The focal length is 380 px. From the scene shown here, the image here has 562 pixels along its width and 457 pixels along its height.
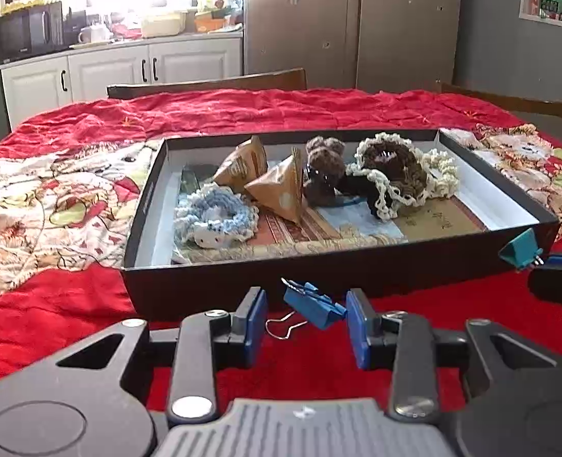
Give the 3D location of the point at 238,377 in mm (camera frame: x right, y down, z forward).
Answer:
(-24, 81, 196)

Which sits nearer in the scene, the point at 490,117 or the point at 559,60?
the point at 490,117

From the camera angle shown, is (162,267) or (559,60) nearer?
(162,267)

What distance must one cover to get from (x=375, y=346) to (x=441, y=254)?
0.159 m

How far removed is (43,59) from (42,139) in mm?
1532

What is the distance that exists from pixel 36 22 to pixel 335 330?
2099 millimetres

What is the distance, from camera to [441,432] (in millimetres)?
56

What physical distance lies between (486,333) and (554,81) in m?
1.343

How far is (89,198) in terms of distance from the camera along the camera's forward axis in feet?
1.138

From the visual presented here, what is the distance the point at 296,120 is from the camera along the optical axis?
0.545 m

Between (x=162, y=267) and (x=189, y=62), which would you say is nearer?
(x=162, y=267)

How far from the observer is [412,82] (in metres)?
1.488

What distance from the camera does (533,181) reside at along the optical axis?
39.2 centimetres

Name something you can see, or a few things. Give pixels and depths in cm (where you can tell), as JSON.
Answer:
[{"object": "black tray", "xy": [340, 272], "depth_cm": 22.6}, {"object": "brown knitted bear", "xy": [323, 174], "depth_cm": 32.2}, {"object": "red quilted cloth", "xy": [28, 331], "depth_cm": 20.8}, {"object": "blue binder clip", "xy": [312, 310]}]

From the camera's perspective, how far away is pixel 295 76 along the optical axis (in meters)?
0.813

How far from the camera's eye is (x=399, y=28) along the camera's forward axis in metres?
1.362

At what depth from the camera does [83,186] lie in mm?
373

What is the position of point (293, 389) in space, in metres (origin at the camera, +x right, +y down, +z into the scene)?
(0.006, 0.085, 0.189)
